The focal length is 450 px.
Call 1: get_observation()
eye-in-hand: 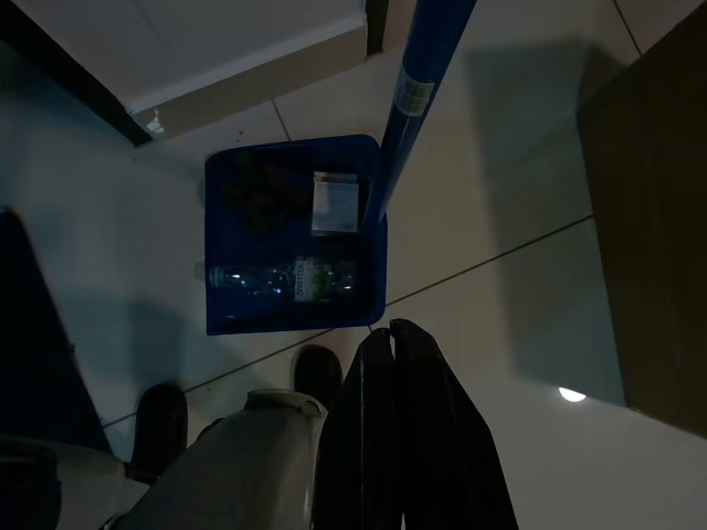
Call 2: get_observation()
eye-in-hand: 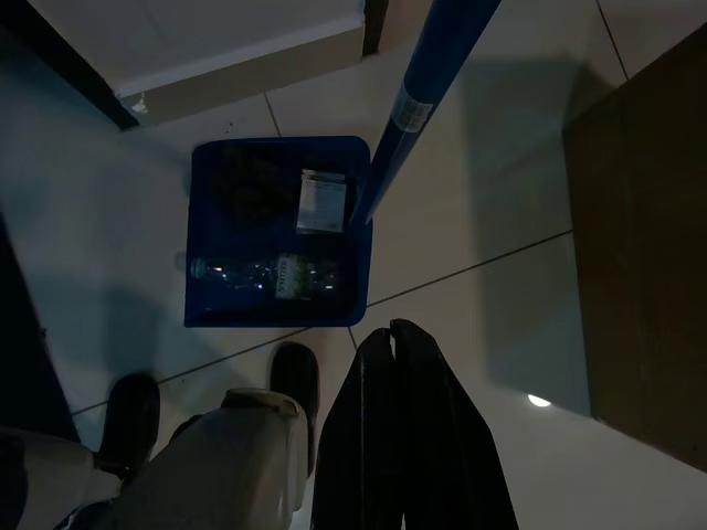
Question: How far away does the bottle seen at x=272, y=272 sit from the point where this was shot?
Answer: 61.3 centimeters

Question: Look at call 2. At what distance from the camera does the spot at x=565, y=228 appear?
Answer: 70.8 centimeters

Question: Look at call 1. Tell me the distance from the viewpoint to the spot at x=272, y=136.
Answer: 68.2 centimeters

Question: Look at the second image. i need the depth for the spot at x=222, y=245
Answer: 65.6 centimeters

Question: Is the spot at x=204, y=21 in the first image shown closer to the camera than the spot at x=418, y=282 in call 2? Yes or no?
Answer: Yes

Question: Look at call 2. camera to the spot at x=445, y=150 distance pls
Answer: 69.9 centimeters

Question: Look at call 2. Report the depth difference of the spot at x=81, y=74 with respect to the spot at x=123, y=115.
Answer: -10.6 centimeters

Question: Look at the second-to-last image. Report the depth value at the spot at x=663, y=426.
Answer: 67.0 centimeters

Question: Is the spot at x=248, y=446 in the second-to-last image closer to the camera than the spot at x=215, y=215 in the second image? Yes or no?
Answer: Yes

